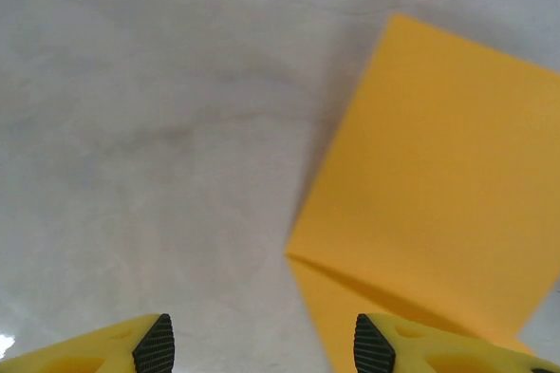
Query: How far is the paper plane at (433, 172) from my fingertips (centimeters)? Use a full sentence.
Result: The straight-line distance between the gripper tips and the paper plane at (433, 172) is 10.2 cm.
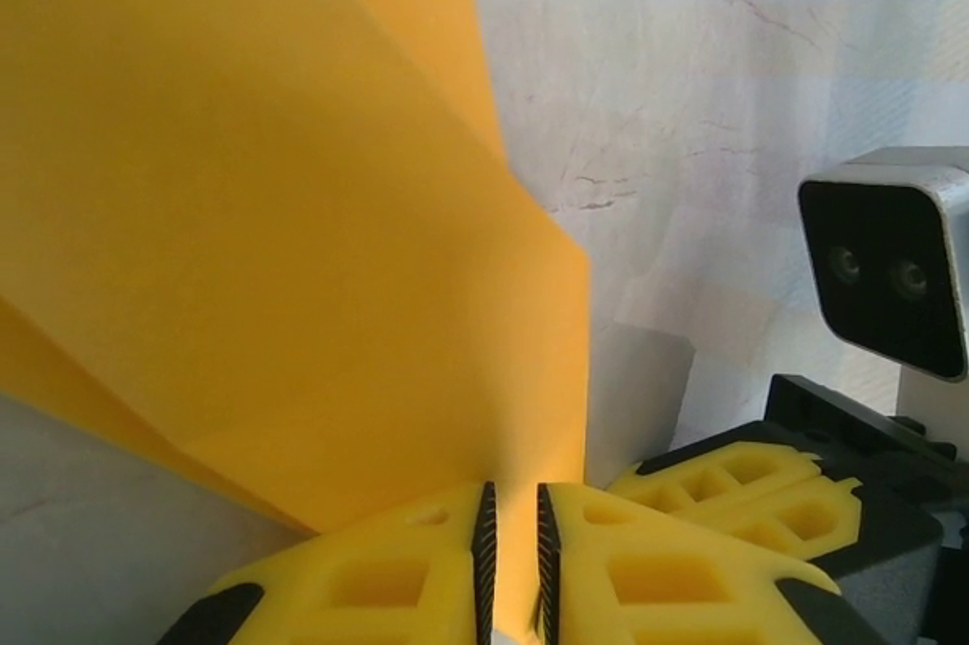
Query: How far is the folded orange paper at (293, 239) from my fingertips (centimeters)? Use a full sentence.
Result: The straight-line distance between the gripper tips and the folded orange paper at (293, 239) is 5.2 cm.
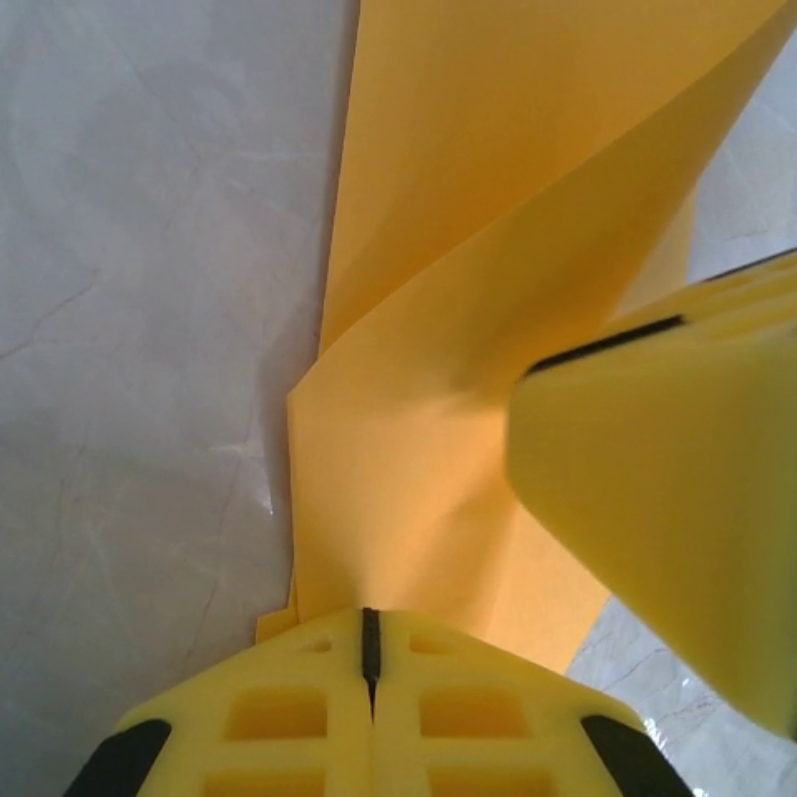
Query: How far is the paper at (477, 332) from my fingertips (centimeters)? Use a full sentence.
Result: The straight-line distance between the gripper tips and the paper at (477, 332) is 4.8 cm.
